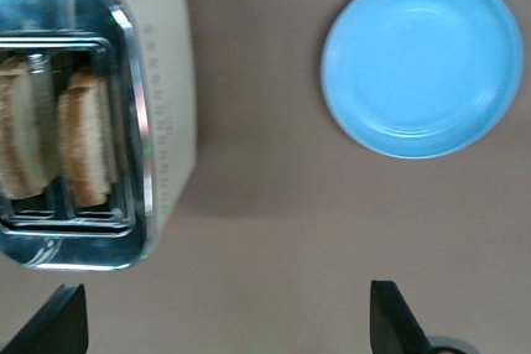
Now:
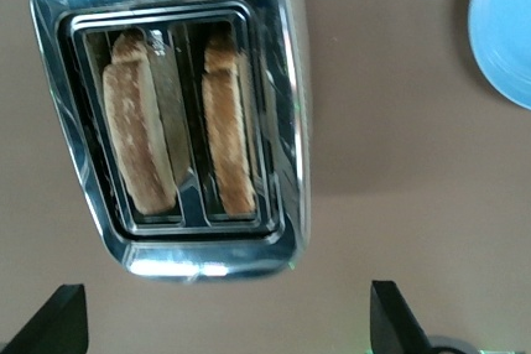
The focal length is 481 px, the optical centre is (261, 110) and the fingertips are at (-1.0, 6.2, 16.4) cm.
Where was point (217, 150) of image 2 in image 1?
[66, 148]
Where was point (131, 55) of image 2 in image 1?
[13, 70]
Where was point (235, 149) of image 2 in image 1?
[80, 149]
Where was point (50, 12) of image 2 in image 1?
out of view
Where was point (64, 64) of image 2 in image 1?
out of view
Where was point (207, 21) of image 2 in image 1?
[73, 50]
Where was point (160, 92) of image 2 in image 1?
[38, 103]
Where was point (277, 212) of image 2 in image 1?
[129, 210]
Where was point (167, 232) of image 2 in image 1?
[39, 223]
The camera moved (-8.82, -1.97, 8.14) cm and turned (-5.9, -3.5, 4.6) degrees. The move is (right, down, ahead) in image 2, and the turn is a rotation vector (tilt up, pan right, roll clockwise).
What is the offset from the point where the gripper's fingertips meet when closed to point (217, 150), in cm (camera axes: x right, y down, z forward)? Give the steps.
Match in image 1: (66, 148)
Lens distortion: small
Without the rotation = (66, 148) rotated by (5.9, 3.5, -4.6) degrees = (102, 112)
Parallax in x = 102 - 217 = -115 px
Pixels from centre = 102 - 261 = -159 px
Depth = (focal length * move right - pixels from centre * move ahead) / parallax = (481 * (-8.82) - (-159) * 8.14) / (-115) = (-4242.42 - (-1294.26)) / (-115) = -2948.16 / (-115) = 25.6 cm
Right of the camera = (x - centre x) * depth / focal length = (217 - 261) * 25.6 / 481 = -2.3 cm
Down from the camera = (y - centre y) * depth / focal length = (150 - 110) * 25.6 / 481 = 2.1 cm
From the fingertips = (right, down, depth) - fingertips = (-2.3, 2.1, 25.6) - (-1.0, 6.2, 16.4) = (-1.3, -4.1, 9.2) cm
Between the fingers? no
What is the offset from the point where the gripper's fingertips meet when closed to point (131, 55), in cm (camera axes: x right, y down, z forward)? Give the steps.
Match in image 1: (13, 70)
Lens distortion: small
Without the rotation = (13, 70) rotated by (5.9, 3.5, -4.6) degrees = (42, 40)
Parallax in x = 42 - 131 = -89 px
Pixels from centre = 42 - 261 = -219 px
Depth = (focal length * move right - pixels from centre * move ahead) / parallax = (481 * (-8.82) - (-219) * 8.14) / (-89) = (-4242.42 - (-1782.66)) / (-89) = -2459.76 / (-89) = 27.6 cm
Right of the camera = (x - centre x) * depth / focal length = (131 - 261) * 27.6 / 481 = -7.5 cm
Down from the camera = (y - centre y) * depth / focal length = (55 - 110) * 27.6 / 481 = -3.2 cm
From the fingertips = (right, down, depth) - fingertips = (-7.5, -3.2, 27.6) - (-1.0, 6.2, 16.4) = (-6.5, -9.4, 11.2) cm
Between the fingers? no
